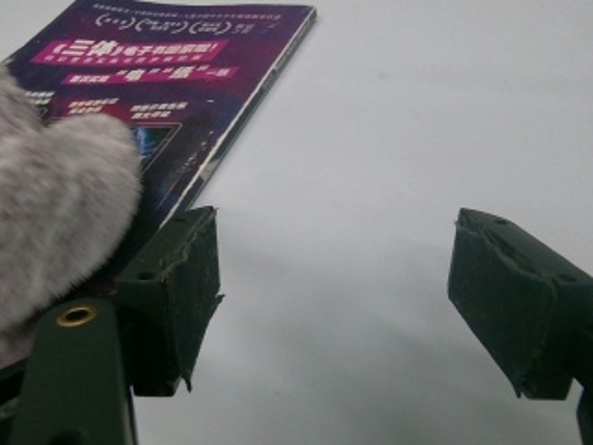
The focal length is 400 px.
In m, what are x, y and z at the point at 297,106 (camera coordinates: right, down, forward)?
(0.001, -0.057, 0.199)

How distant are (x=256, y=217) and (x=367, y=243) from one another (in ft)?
0.148

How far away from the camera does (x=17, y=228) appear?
10.9 cm

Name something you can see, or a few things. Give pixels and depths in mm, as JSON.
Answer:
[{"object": "cloth", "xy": [0, 203], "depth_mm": 105}]

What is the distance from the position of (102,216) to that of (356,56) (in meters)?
0.157

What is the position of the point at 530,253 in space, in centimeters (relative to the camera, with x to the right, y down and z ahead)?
(4.4, 0.6, 7.5)

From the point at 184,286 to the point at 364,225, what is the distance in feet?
0.277

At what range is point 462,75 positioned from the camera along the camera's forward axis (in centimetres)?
19.2

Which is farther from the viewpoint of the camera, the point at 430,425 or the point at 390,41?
the point at 390,41

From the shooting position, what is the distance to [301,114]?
19.4 centimetres

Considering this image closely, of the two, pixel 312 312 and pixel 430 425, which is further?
pixel 312 312

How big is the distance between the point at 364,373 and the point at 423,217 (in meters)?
0.060

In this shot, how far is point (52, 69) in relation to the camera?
10.03 inches

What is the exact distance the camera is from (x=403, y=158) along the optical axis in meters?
0.165

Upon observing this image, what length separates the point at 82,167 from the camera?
0.122m

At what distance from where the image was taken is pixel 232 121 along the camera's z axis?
0.613 feet

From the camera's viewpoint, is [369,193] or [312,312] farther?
[369,193]

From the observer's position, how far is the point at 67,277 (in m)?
0.123
